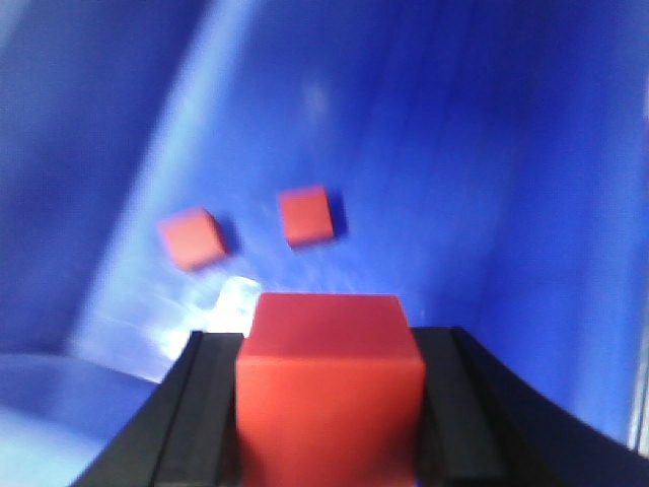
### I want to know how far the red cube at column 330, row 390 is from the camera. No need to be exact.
9 cm

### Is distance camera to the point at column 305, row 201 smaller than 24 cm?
No

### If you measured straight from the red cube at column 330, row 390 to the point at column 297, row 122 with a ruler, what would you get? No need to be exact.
33 cm

